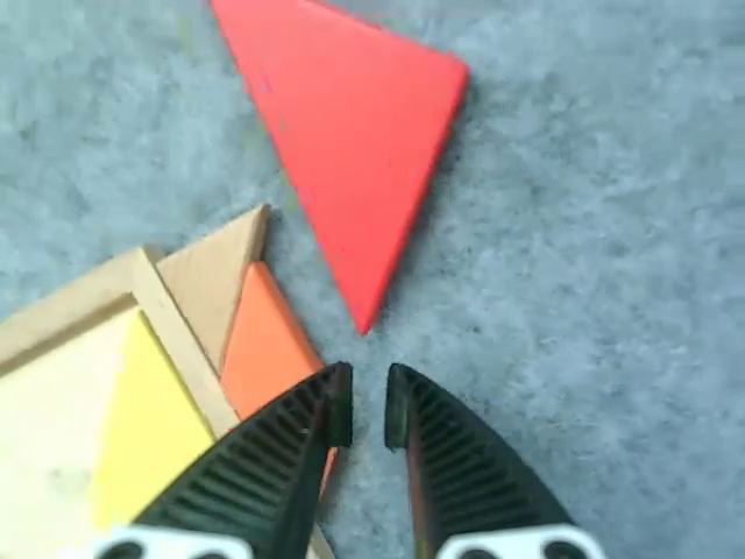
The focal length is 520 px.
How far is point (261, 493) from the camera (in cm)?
8.3
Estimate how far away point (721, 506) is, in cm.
13.1
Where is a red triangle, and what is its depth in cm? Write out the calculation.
Pixel: (350, 129)
Opposite edges: (284, 168), (466, 85)
Size in the image = sqrt((466 - 284)^2 + (168 - 85)^2) = 200 px
Real size ≈ 4.7 cm
Depth = focal length * real size / size in the image = 520 * 4.7 / 200 = 12.2 cm
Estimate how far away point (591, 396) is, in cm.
13.4
